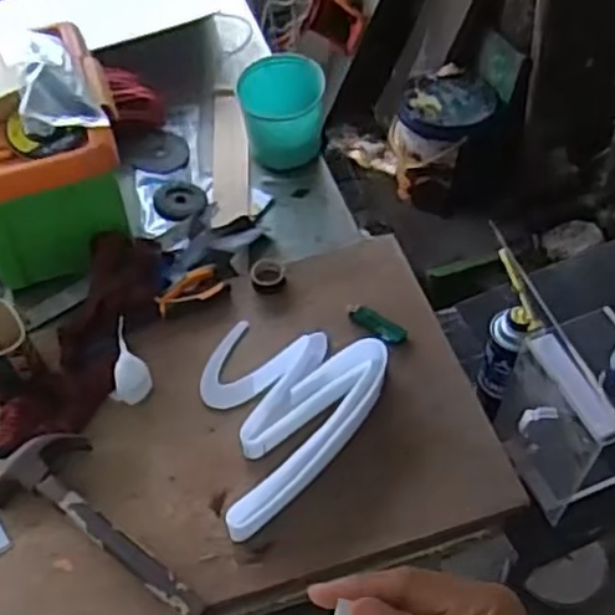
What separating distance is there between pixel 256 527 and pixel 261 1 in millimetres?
1552

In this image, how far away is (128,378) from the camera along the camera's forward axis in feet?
2.932

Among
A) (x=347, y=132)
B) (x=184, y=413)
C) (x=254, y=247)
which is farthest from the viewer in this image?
(x=347, y=132)

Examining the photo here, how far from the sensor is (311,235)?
1.111 m

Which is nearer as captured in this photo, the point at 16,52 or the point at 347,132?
the point at 16,52

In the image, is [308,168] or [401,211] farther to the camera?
[401,211]

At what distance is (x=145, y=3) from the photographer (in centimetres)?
136.5

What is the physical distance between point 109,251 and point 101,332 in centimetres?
11.6

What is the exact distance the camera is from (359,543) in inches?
31.60

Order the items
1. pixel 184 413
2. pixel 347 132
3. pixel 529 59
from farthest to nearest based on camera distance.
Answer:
1. pixel 347 132
2. pixel 529 59
3. pixel 184 413

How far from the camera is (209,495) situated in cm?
84.2

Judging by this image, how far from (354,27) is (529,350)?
52.10 inches

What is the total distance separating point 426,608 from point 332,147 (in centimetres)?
180.2

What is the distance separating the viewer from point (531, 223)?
1.942 meters

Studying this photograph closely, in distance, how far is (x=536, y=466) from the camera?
1014 mm

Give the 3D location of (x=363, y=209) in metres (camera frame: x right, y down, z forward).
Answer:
(0.138, -0.235, 2.006)

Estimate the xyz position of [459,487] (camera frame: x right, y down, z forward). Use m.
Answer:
(0.167, 0.199, 0.843)

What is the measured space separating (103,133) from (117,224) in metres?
0.117

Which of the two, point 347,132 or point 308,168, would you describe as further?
point 347,132

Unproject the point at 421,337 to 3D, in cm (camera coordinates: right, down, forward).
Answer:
(13.9, 3.9, 96.0)

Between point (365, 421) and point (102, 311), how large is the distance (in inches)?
13.63

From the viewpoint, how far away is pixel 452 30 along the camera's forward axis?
1.863m

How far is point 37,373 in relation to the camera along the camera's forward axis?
0.940 metres
